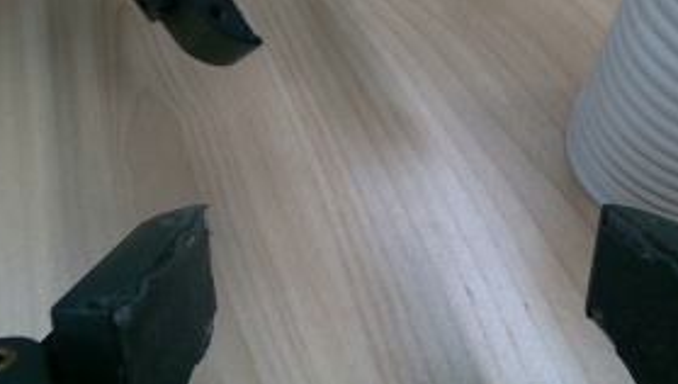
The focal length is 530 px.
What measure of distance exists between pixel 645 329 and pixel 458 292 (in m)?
0.083

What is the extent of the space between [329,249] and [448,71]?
3.49 inches

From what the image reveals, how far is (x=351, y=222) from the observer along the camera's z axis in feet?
0.585

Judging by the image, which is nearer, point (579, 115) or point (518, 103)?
point (579, 115)

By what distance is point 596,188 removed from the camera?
0.554ft

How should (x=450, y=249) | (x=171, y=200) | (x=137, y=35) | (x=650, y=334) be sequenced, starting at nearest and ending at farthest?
1. (x=650, y=334)
2. (x=450, y=249)
3. (x=171, y=200)
4. (x=137, y=35)

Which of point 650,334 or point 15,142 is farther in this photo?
point 15,142

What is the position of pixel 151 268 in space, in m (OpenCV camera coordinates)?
(-0.026, 0.011, 0.075)

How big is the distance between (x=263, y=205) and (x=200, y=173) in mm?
29

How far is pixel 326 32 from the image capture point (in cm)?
22.8

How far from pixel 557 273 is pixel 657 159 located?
44mm

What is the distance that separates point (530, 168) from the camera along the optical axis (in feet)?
0.597

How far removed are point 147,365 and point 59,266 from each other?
13.1 centimetres

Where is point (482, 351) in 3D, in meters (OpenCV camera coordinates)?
(0.042, 0.046, 0.151)

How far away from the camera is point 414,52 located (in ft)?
0.712

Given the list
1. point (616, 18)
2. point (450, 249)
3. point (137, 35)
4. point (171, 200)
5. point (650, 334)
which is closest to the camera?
point (650, 334)

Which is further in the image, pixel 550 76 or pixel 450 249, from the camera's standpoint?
pixel 550 76

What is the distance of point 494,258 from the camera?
0.166m

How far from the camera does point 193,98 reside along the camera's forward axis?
8.50 inches

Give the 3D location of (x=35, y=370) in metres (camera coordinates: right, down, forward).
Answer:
(-0.035, 0.021, 0.062)

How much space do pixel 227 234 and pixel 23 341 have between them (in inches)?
4.48

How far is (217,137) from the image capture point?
20.4 cm

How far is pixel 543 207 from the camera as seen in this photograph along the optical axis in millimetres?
174
